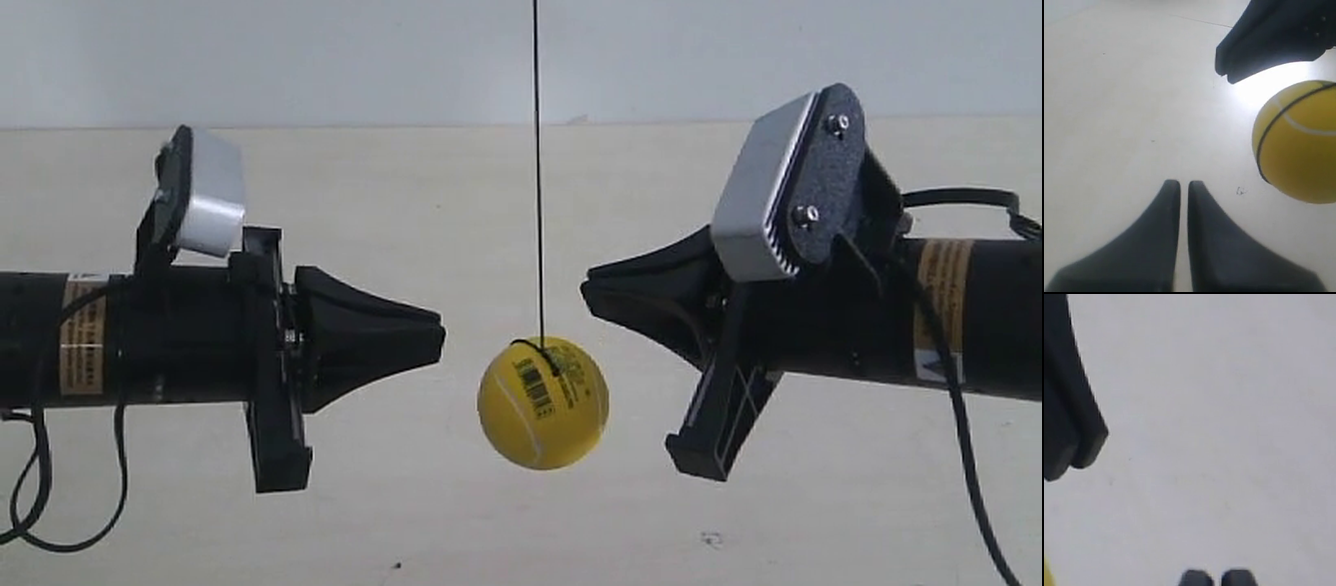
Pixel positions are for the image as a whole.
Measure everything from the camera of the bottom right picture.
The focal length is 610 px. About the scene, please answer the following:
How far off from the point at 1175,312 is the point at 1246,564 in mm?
311

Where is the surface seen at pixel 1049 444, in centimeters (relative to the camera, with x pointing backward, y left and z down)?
(-16.0, 3.6, 0.1)

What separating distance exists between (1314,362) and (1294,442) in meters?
0.130

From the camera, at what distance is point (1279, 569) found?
1.170 ft

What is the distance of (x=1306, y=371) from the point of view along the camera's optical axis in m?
0.543

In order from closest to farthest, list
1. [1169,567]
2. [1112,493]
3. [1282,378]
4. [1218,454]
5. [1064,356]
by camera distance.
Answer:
[1064,356], [1169,567], [1112,493], [1218,454], [1282,378]

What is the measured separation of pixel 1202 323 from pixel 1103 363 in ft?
0.415

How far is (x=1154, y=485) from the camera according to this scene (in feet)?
1.302

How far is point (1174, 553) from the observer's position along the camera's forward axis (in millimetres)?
354

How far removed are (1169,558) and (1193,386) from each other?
0.596ft

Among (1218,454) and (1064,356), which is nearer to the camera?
(1064,356)

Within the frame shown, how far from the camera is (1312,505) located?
405 millimetres

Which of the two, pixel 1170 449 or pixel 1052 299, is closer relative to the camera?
pixel 1052 299

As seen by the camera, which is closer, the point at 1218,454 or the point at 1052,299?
the point at 1052,299

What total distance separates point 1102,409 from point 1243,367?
141 millimetres

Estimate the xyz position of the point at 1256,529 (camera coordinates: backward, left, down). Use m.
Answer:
(-0.379, -0.042, 0.057)

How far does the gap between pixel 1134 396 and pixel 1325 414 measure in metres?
0.156

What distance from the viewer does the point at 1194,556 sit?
1.162 ft

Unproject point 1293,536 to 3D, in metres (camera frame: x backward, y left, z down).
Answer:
(-0.379, -0.065, 0.061)

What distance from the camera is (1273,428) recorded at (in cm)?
46.5

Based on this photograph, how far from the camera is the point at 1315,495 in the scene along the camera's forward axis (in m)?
0.413

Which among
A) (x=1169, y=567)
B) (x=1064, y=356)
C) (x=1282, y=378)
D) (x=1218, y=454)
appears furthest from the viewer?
(x=1282, y=378)

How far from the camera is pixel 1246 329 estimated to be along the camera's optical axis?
1.931 feet
